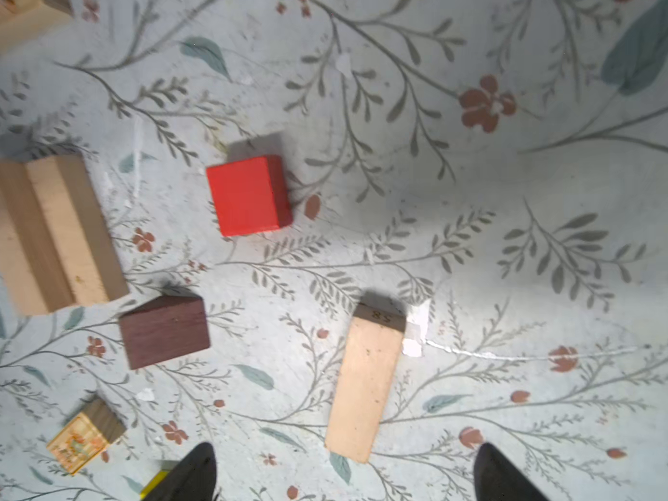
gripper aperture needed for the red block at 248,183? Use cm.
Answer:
Approx. 3.3 centimeters.
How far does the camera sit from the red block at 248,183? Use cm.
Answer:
Approx. 13.9 centimeters.
